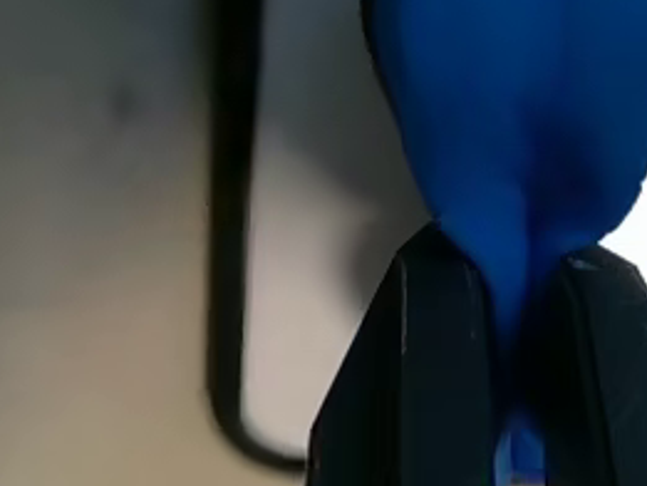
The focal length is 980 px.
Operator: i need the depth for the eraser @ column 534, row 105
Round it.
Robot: 11 cm
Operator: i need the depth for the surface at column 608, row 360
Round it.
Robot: 9 cm
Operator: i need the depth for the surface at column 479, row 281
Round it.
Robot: 10 cm
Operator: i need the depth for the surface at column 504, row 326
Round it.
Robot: 11 cm
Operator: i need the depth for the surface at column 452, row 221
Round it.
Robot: 11 cm
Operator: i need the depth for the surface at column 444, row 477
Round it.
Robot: 8 cm
